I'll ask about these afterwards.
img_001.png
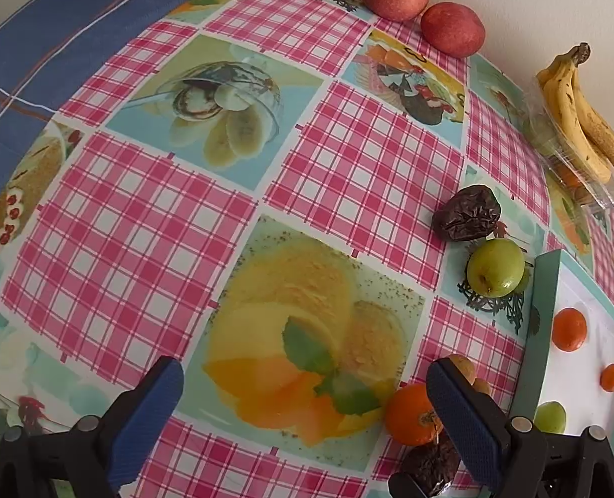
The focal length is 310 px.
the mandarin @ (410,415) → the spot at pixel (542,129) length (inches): 12.4
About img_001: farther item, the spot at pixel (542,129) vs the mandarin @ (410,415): spot at pixel (542,129)
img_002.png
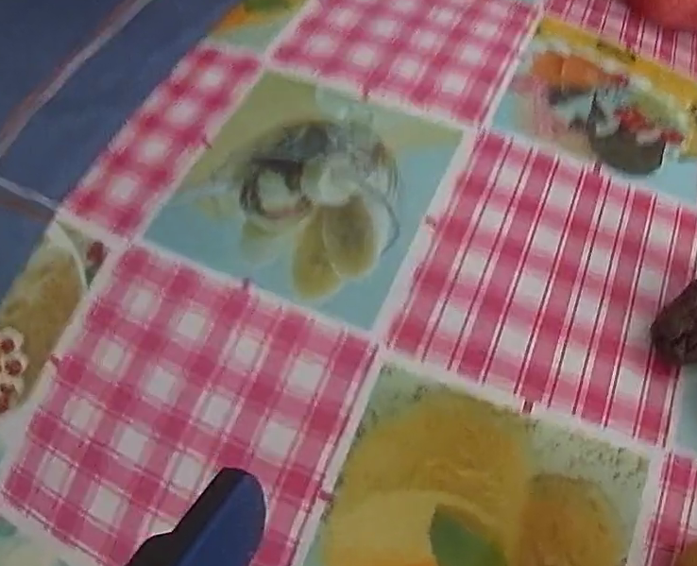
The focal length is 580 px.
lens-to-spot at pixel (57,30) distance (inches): 12.9
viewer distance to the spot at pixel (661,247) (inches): 9.6
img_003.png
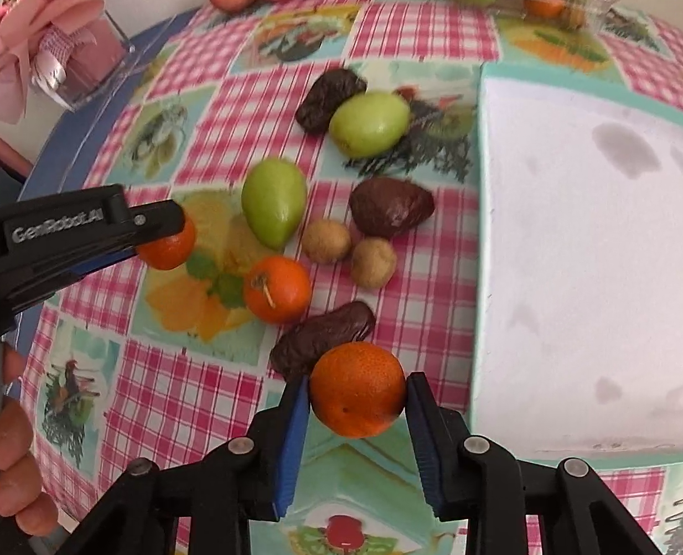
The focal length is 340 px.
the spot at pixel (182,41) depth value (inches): 13.3
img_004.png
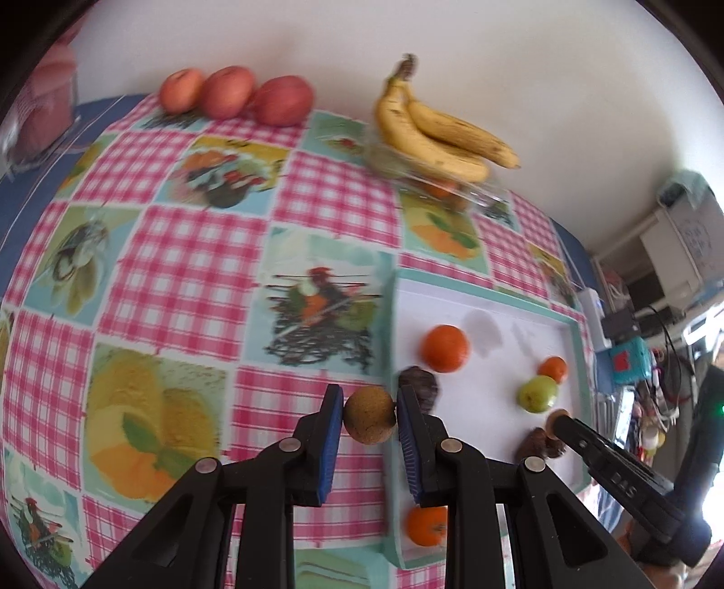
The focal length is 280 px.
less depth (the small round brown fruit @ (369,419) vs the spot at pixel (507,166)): small round brown fruit @ (369,419)
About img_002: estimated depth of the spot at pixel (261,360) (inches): 8.8
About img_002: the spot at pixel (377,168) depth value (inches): 10.4
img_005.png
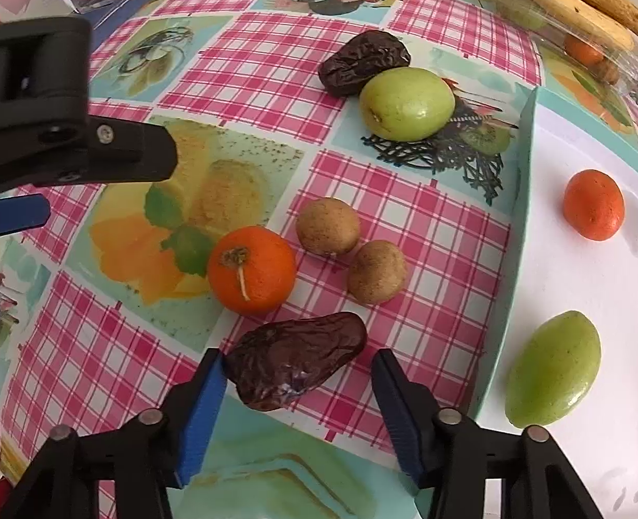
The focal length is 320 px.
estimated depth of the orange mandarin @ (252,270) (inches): 4.4
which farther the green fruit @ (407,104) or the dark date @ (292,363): green fruit
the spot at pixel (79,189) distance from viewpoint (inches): 6.5
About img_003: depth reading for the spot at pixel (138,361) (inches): 8.0
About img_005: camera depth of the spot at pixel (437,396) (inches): 4.8
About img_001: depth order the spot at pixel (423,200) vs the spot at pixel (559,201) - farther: spot at pixel (559,201)
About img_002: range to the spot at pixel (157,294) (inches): 9.3
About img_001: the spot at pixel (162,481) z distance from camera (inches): 4.4
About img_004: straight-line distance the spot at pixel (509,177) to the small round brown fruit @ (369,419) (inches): 20.1
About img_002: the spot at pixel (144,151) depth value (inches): 10.8
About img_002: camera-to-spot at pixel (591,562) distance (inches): 7.1
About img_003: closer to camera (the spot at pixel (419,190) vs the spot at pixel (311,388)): spot at pixel (311,388)
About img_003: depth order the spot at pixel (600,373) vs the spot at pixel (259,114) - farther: spot at pixel (259,114)
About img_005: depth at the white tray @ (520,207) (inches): 4.9
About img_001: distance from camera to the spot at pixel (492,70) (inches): 12.5
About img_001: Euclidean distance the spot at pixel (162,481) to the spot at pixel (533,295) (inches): 11.9
